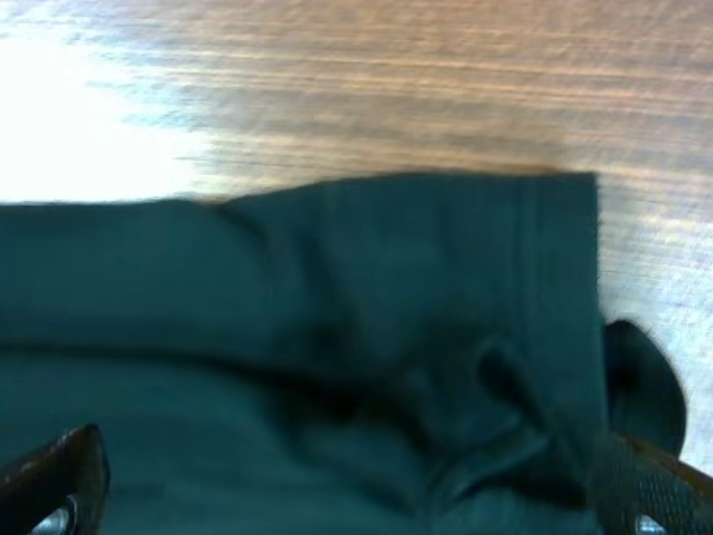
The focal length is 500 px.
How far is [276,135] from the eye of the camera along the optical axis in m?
0.15

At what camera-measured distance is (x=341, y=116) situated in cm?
15.2

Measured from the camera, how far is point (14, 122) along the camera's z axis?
6.41 inches

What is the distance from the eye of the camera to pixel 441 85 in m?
0.15

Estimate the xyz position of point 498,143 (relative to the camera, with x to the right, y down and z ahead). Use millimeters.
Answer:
(42, -37, 148)

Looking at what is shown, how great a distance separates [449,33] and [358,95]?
32 millimetres

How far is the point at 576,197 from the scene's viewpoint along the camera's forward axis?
0.14 metres

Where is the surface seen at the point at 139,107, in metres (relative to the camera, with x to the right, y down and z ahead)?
(-0.068, -0.050, 0.158)

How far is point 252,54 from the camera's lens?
152 mm

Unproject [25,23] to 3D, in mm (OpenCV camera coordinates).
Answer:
(-105, -77, 157)

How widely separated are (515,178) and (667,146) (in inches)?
1.72

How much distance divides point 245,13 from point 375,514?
165mm

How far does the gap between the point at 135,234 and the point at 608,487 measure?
0.14 metres

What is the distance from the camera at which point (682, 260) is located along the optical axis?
5.80 inches

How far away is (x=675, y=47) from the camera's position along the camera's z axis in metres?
0.14

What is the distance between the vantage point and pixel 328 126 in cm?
15.2

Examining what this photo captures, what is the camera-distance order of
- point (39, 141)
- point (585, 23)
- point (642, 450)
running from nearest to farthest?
point (642, 450) → point (585, 23) → point (39, 141)

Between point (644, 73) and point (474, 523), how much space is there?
147 millimetres

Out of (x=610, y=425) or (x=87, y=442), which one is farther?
(x=610, y=425)

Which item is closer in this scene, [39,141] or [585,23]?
[585,23]

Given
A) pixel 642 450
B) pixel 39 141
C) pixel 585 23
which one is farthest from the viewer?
pixel 39 141

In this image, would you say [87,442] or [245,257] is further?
[245,257]

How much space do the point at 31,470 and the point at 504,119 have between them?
5.44 inches
